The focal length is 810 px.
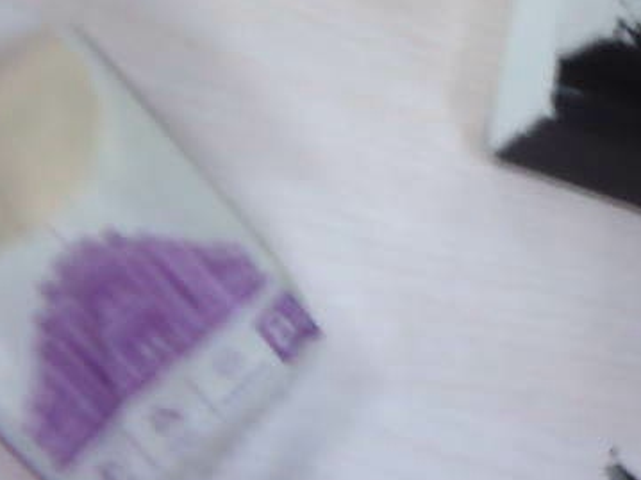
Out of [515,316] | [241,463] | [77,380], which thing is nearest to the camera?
[77,380]

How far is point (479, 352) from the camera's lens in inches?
7.24

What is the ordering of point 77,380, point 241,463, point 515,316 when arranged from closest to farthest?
point 77,380, point 241,463, point 515,316

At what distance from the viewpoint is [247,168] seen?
17.5cm

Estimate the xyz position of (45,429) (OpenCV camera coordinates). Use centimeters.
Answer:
(-4.3, 3.0, 13.5)

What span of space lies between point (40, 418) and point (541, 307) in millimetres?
111

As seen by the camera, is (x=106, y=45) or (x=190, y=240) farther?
(x=106, y=45)

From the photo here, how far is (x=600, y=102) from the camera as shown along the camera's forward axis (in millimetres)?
168

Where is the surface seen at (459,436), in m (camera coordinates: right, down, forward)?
(0.030, 0.043, 0.180)

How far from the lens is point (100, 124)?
0.471ft

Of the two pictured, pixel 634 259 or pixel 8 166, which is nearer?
pixel 8 166

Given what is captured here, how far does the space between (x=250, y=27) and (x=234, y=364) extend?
0.079 metres

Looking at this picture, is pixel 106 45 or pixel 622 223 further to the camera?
pixel 622 223

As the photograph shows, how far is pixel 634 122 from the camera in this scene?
0.170m

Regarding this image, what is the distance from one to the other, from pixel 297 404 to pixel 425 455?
30 mm

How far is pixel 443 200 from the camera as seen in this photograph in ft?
0.614

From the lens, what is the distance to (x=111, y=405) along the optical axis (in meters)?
0.137

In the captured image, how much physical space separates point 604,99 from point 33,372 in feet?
0.399

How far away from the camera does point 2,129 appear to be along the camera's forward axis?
0.141 metres

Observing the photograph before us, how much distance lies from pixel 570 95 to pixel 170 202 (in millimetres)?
86

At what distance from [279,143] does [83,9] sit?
0.050 m

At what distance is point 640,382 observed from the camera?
194mm

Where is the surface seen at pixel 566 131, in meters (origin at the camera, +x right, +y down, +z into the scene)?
(0.053, -0.023, 0.171)
